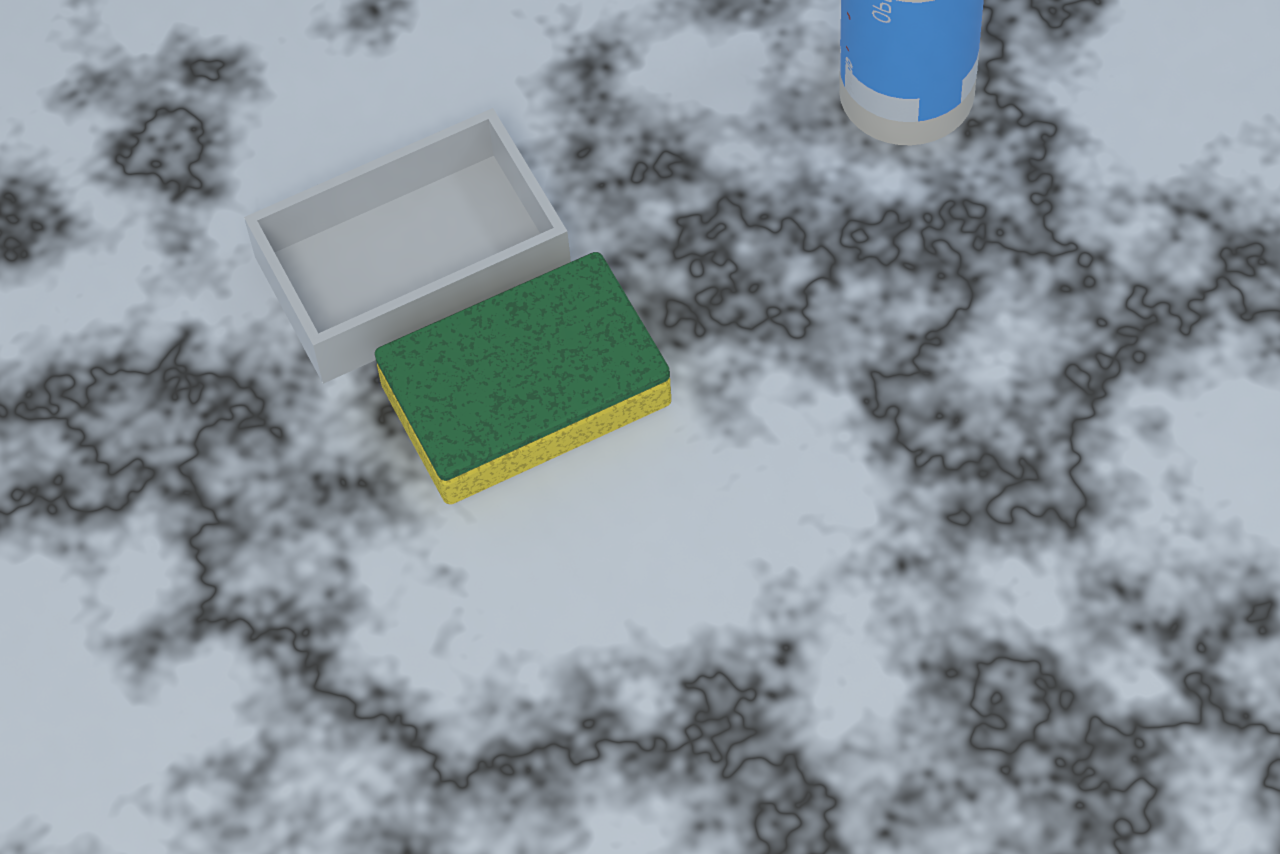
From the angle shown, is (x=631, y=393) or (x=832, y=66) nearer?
(x=631, y=393)

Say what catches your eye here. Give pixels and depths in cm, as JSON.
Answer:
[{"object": "tray", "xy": [406, 241], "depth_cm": 112.4}]

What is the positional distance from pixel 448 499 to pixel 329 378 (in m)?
0.069

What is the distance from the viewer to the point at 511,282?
1.105m

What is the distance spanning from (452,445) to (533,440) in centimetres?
2.8

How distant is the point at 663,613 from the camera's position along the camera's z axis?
1048 mm

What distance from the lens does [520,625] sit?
1.048m

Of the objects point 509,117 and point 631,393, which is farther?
point 509,117

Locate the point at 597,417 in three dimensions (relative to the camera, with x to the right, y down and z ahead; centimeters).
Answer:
(-1.5, -0.3, 106.9)

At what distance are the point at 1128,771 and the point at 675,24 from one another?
1.126 feet

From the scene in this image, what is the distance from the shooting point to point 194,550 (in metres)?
1.068

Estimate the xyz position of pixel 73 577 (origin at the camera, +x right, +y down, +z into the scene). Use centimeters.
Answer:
(-19.6, 5.2, 106.5)

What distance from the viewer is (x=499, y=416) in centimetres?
106.2

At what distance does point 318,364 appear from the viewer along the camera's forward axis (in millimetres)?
1087

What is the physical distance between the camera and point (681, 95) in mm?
1155

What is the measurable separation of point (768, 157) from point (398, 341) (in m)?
0.161

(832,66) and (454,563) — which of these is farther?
(832,66)

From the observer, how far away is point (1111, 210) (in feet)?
3.680
